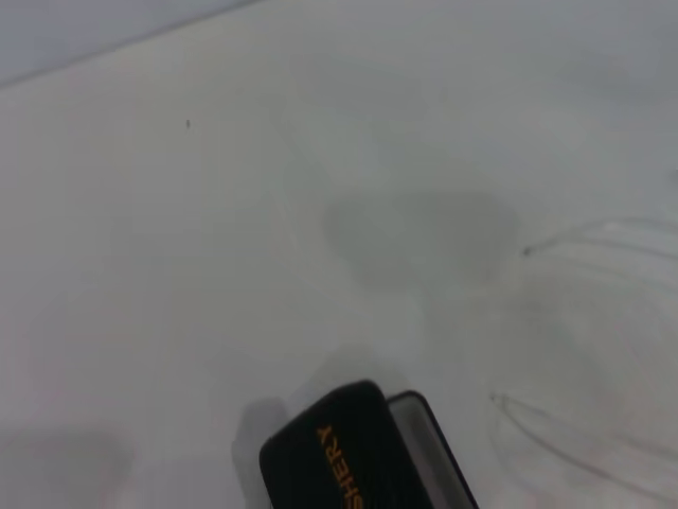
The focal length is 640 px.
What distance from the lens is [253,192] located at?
40.3cm

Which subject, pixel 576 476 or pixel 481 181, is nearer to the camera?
pixel 576 476

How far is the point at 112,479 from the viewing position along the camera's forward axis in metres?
0.332

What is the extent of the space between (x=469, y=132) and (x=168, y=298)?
0.731ft

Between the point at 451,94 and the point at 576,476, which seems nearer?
the point at 576,476

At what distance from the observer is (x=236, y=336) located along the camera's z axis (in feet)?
1.193

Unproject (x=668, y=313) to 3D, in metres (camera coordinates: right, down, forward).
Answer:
(0.196, 0.033, 0.380)

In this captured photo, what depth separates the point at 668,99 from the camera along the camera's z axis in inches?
18.01

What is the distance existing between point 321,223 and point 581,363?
0.556 ft

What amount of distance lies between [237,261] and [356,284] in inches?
2.81

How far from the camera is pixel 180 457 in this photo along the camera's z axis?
0.337m

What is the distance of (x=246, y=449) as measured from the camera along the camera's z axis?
33.9 cm

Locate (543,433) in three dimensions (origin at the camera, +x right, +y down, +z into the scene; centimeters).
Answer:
(11.2, 9.3, 34.5)

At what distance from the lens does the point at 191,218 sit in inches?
15.40

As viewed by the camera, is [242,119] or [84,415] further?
[242,119]

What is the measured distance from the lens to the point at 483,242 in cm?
39.6

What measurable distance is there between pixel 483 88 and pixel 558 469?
0.252 m

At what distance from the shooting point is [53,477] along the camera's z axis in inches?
13.03

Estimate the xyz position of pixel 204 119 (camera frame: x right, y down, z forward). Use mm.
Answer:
(-83, -91, 424)

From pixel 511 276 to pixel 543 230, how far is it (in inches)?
1.54

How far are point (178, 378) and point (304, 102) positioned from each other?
20.0 cm
